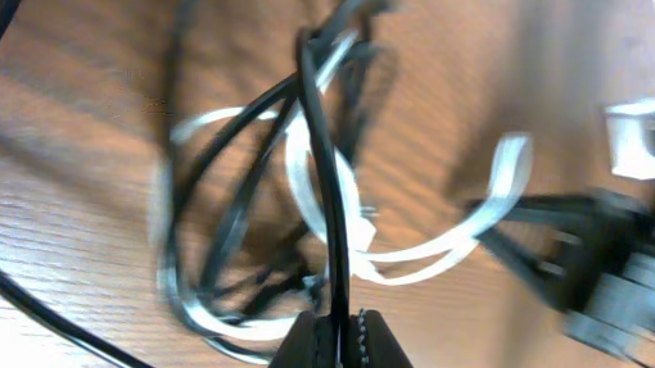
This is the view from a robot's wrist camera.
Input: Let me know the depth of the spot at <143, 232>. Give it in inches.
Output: It's roughly 7 in from the lens.
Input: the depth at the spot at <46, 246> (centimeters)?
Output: Around 15 cm.
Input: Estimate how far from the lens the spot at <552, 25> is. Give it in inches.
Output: It's about 12 in away.
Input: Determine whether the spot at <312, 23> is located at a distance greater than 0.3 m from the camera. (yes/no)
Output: no
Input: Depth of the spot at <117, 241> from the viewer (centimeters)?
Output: The camera is 16 cm from the spot at <117, 241>.
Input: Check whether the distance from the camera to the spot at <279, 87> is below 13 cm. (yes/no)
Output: no
